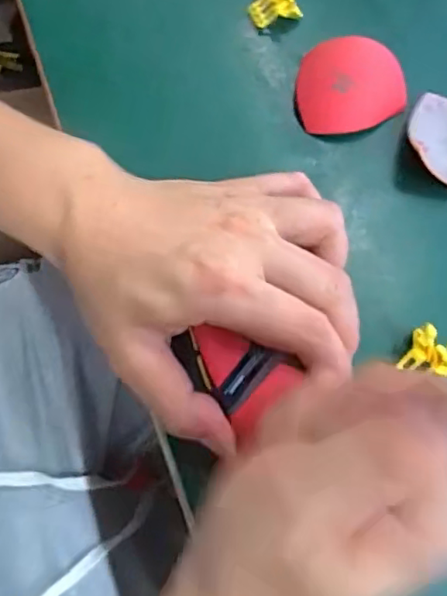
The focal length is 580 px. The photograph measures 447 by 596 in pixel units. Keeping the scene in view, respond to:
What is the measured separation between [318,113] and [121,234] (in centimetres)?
14.2

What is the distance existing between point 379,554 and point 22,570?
29.0cm

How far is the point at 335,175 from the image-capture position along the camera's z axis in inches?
13.14

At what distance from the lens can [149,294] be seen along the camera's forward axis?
0.253m

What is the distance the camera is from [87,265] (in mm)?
260

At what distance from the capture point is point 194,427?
269 mm

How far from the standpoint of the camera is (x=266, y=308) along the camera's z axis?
0.822 feet

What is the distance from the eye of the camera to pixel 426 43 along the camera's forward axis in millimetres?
352

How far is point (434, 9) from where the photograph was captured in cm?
35.2

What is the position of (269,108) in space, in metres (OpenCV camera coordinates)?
(0.028, -0.114, 0.334)

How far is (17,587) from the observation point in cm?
40.5

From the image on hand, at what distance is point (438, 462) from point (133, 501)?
0.319 m

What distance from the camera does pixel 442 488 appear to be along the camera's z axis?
191 mm

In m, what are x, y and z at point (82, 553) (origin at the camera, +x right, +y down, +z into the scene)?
(-0.094, 0.161, 0.423)

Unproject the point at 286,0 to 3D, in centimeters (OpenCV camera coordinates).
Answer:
(3.8, -18.1, 32.8)

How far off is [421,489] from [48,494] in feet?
0.983
